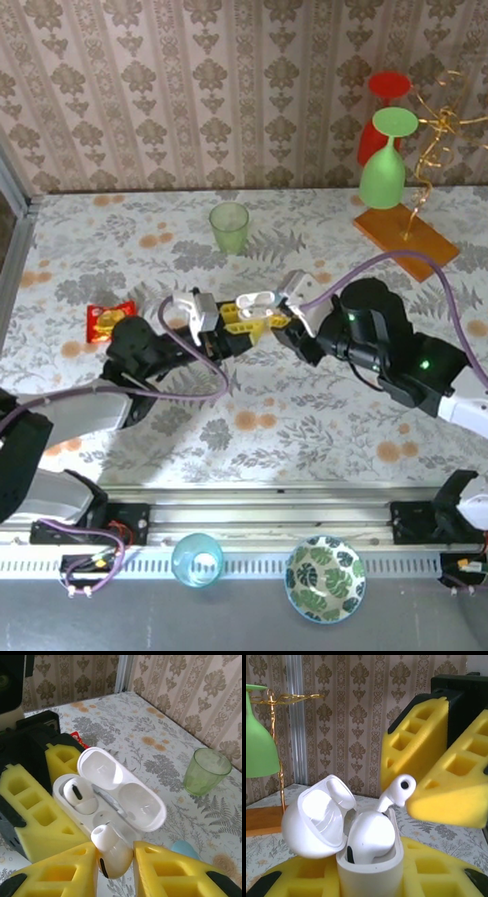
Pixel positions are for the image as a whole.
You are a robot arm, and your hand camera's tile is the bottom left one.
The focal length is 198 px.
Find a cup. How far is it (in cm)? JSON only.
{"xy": [207, 772], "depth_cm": 39.8}
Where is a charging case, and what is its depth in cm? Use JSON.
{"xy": [116, 791], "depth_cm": 11.0}
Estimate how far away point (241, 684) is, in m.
0.493
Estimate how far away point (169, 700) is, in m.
0.688
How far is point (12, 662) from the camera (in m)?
0.093
